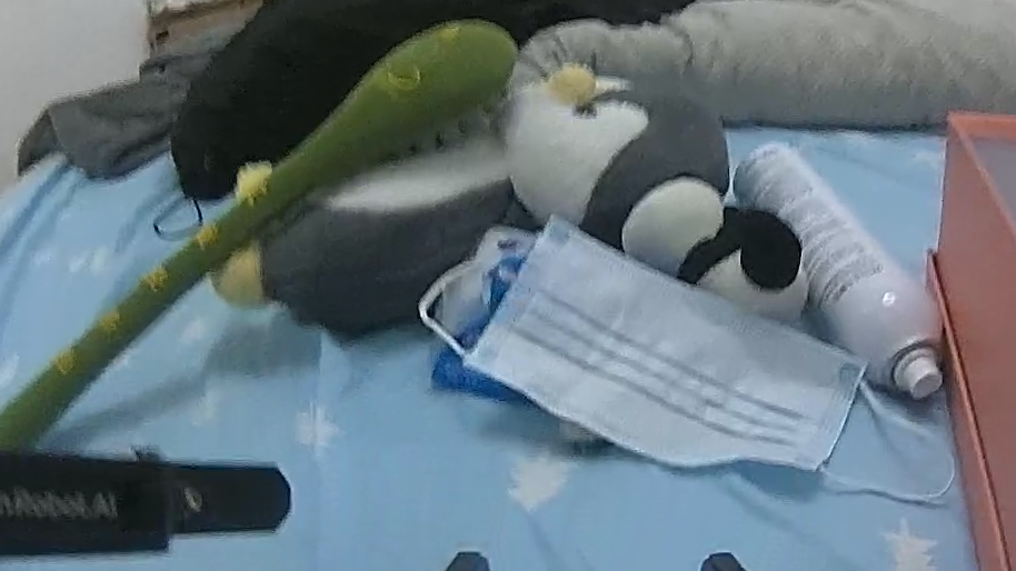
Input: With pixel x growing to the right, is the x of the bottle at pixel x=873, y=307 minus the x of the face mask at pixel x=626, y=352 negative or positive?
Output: Positive.
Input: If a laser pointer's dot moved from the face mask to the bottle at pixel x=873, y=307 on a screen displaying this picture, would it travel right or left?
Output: Right.
